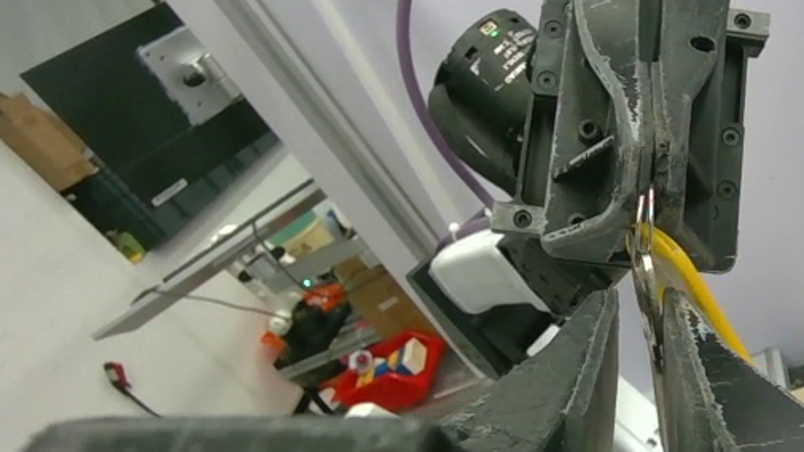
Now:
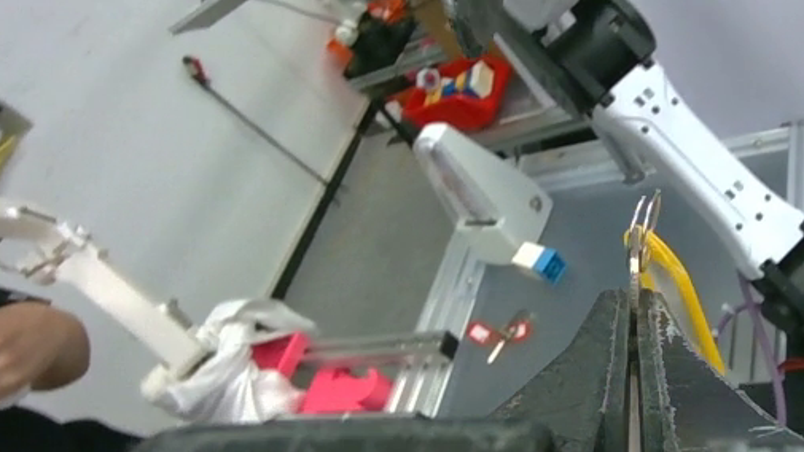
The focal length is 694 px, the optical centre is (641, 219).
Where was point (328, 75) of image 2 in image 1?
[260, 367]
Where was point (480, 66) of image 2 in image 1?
[412, 342]
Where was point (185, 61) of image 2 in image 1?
[106, 367]
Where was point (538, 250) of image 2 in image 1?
out of view
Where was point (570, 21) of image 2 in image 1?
hidden
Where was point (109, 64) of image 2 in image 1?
[19, 378]
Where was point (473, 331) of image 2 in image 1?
out of view
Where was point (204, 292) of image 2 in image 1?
out of view
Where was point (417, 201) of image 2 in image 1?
out of view
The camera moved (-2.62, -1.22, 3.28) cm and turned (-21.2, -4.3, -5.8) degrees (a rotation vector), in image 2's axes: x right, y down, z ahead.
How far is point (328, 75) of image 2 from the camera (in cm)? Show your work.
Same point in image 1: (260, 367)
Lens distortion: small
With the camera's turn undone = (260, 367) rotated by (21.2, 4.3, 5.8) degrees = (326, 71)
Parallax in y = 71 - 75 = -4 px, too small to triangulate
Estimated depth ≈ 304.2 cm
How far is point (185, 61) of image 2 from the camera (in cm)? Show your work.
Same point in image 1: (106, 367)
Lens distortion: too large to triangulate
Estimated depth ≈ 245.4 cm
